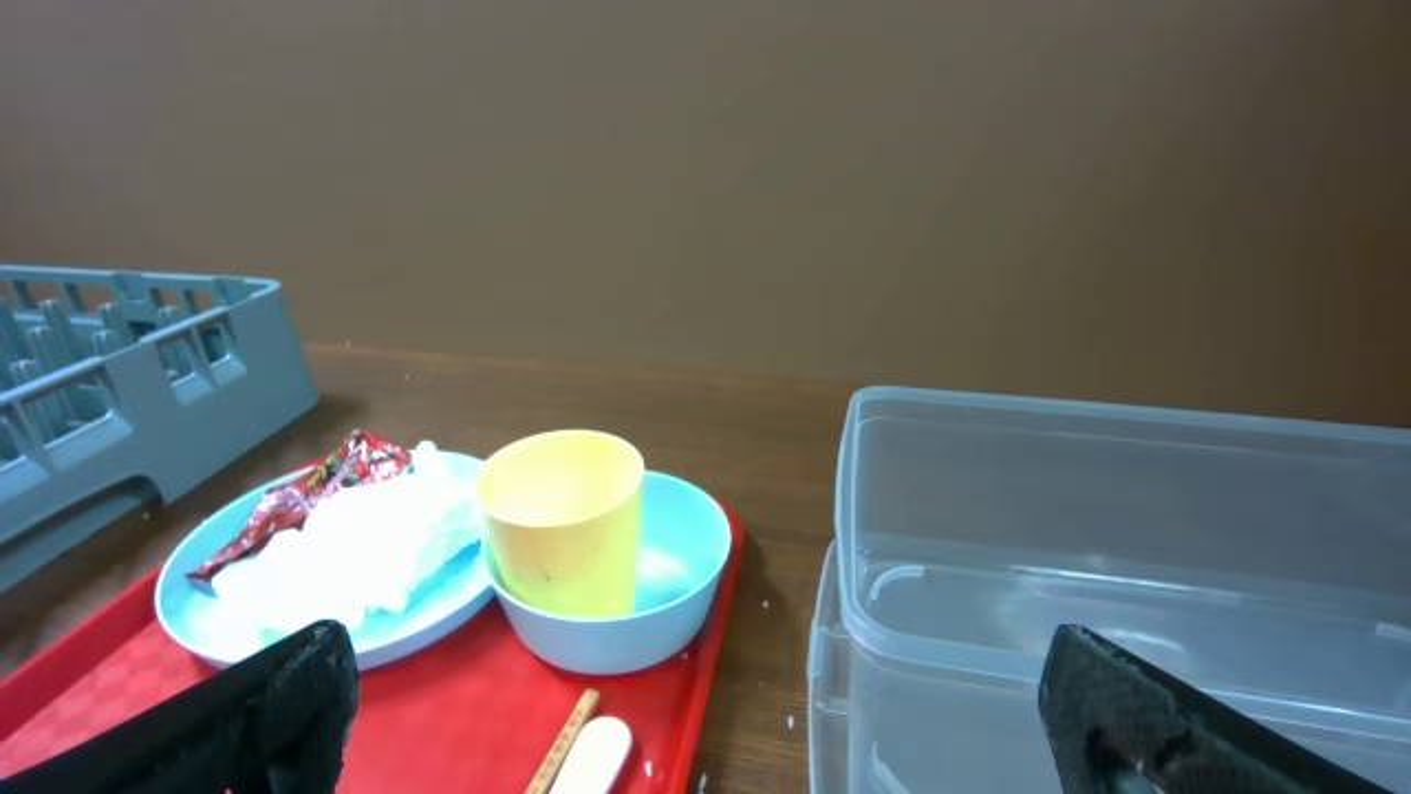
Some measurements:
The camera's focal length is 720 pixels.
Operator: Let me know the depth of the light blue bowl seen at (596, 647). A rough figure will do.
Robot: 31 cm.
Operator: 3.1 cm of clearance, enough for the yellow cup seen at (561, 481)?
Robot: Nope.
Operator: Estimate the real-world distance between the pale blue plate seen at (393, 636) and the yellow cup seen at (561, 481). A rough figure will do.
Robot: 11 cm.
